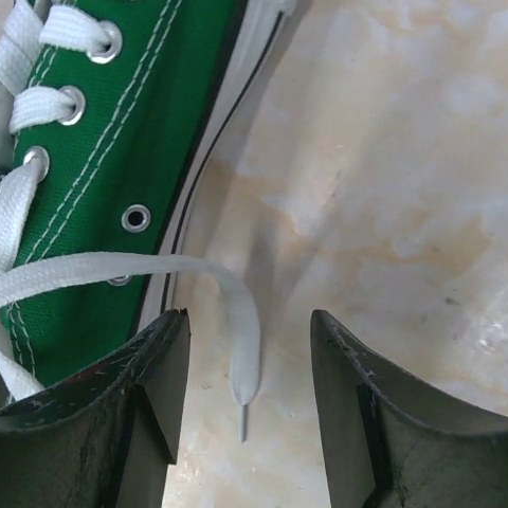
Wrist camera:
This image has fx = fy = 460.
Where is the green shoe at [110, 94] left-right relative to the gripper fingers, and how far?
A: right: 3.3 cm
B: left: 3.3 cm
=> B
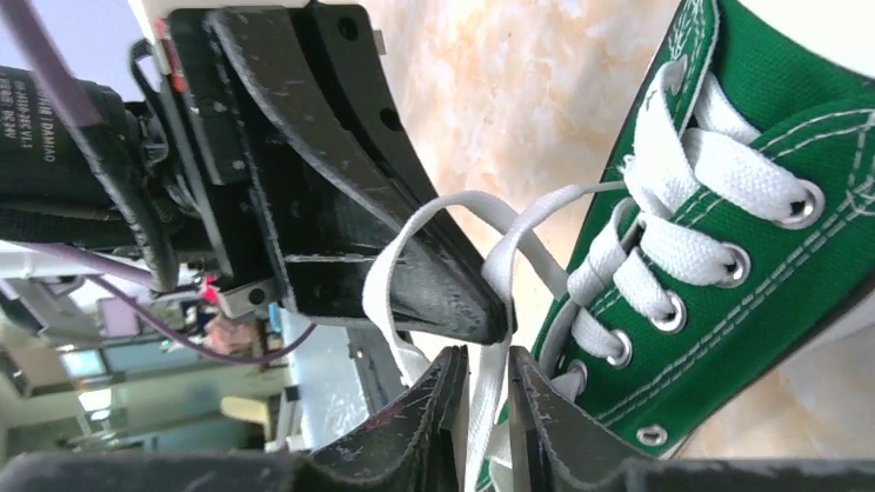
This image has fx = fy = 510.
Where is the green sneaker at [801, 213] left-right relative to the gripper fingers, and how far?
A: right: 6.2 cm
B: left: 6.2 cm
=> A
